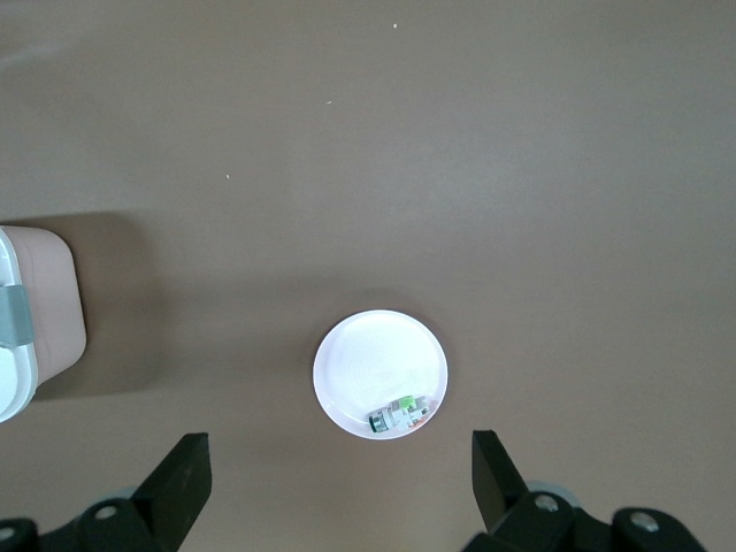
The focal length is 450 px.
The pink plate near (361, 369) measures 19 centimeters across.
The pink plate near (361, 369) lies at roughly 62 centimeters from the camera.
